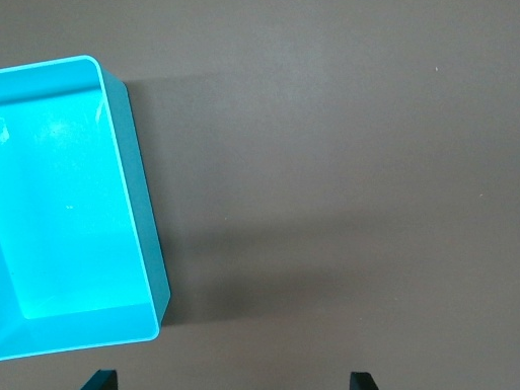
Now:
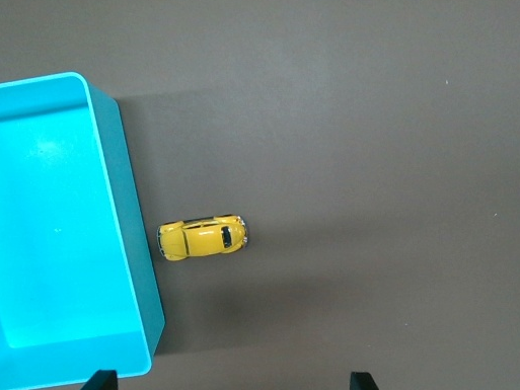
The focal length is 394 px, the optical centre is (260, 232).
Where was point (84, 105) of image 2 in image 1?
[96, 88]
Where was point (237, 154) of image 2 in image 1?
[239, 136]
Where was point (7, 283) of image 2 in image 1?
[21, 257]
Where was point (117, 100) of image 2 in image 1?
[125, 83]
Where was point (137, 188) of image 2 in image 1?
[144, 168]
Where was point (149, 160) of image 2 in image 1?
[155, 141]
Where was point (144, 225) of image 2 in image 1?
[151, 203]
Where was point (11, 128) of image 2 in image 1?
[25, 110]
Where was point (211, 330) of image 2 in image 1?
[213, 303]
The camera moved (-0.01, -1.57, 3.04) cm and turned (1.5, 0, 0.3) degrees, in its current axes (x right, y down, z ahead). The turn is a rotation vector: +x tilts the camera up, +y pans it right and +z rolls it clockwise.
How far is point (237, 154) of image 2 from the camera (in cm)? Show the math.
In image 1: (239, 136)
Lens distortion: small
With the camera's turn undone = (239, 136) rotated by (-1.5, 0, -0.3) degrees = (239, 147)
Shift in y = 147 - 154 = -7 px, too small to triangulate
Depth ≈ 48.2 cm
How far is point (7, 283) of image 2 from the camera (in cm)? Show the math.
In image 1: (21, 257)
Lens distortion: small
With the camera's turn undone = (21, 257) rotated by (-1.5, 0, -0.3) degrees = (21, 269)
Shift in x = 21 - 7 = 14 px
Pixels from centre = 21 - 260 = -239 px
Depth = (focal length * move right - pixels from centre * move ahead) / shift = (394 * (-0.01) - (-239) * 3.04) / 14 = (-3.94 - (-726.56)) / 14 = 722.62 / 14 = 51.6 cm
